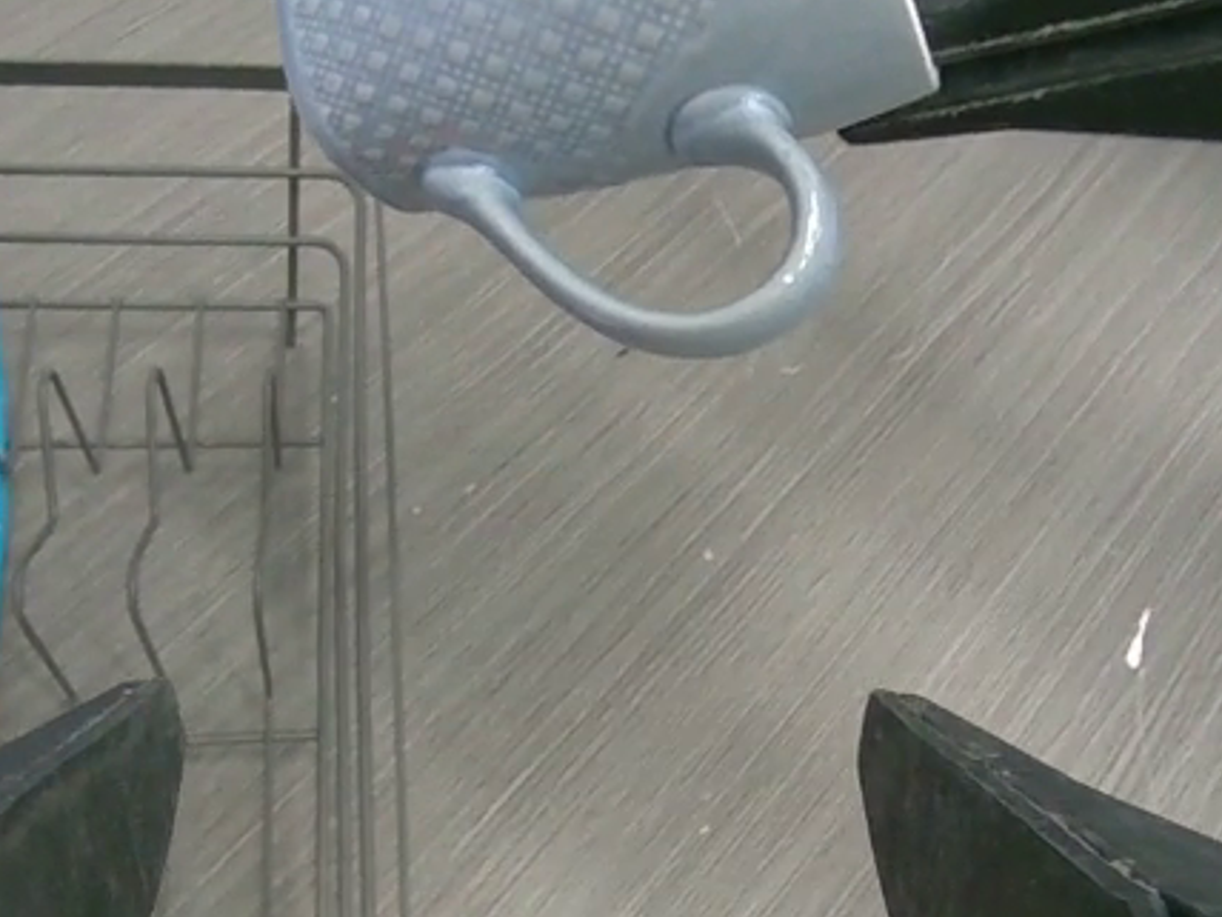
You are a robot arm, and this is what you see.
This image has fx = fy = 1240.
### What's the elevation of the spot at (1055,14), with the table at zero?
284 mm

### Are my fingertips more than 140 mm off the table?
yes

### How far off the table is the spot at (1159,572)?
0 mm

